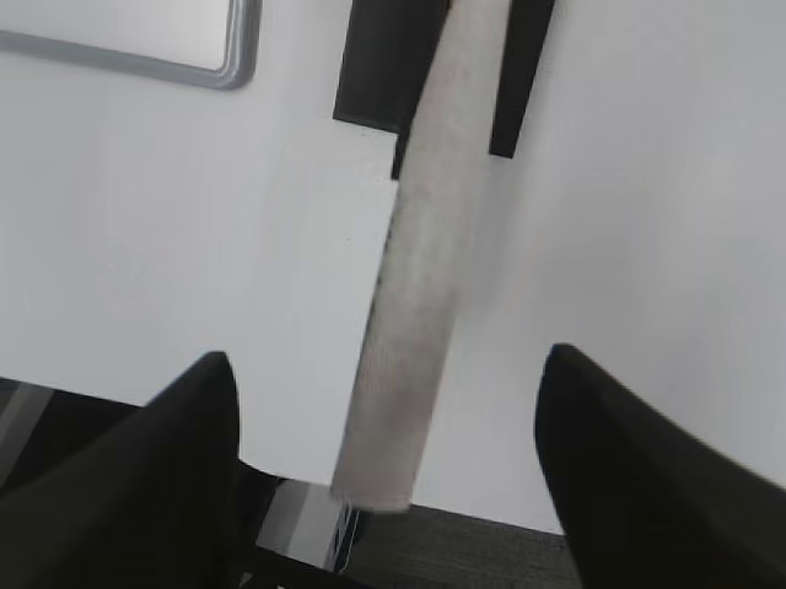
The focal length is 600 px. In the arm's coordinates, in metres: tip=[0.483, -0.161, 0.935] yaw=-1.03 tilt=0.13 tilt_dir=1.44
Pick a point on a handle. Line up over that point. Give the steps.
Handle: at (424, 246)
Spot straight below the gripper: (393, 373)
Offset right in the picture: about 0.006 m
Offset up in the picture: about 0.027 m
Picture right, in the arm's axes = (cos(yaw), sin(yaw)) = (cos(-1.03), sin(-1.03)) = (0.515, -0.857)
Picture up, in the arm's axes = (-sin(yaw), cos(yaw)) = (0.857, 0.515)
Move = offset right * picture right + offset up * picture up = 0.006 * (0.515, -0.857) + 0.027 * (0.857, 0.515) = (0.026, 0.009) m
Target = tip + move = (0.483, -0.161) + (0.026, 0.009) = (0.509, -0.152) m
Distance to move = sqrt(0.026^2 + 0.009^2) = 0.028 m
Lined up already (within 0.02 m)? 0.028 >= 0.02, so no
